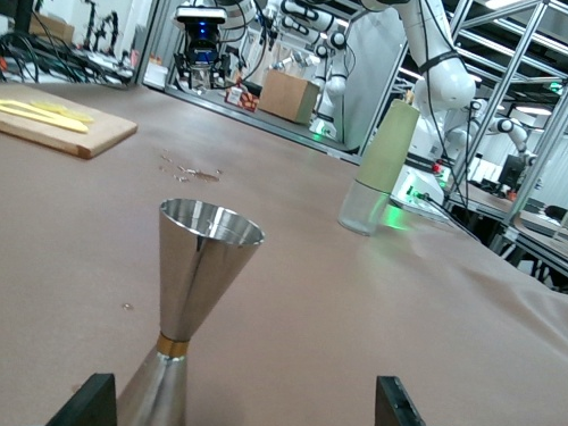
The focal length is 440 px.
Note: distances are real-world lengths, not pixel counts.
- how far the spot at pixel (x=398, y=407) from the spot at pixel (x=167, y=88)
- 245.8 cm.
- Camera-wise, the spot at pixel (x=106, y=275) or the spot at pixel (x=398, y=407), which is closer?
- The spot at pixel (x=398, y=407).
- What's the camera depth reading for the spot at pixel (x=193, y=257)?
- 17.1 cm.
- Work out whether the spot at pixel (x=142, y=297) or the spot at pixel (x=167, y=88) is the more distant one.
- The spot at pixel (x=167, y=88).
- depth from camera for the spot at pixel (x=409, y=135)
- 74.6 cm.
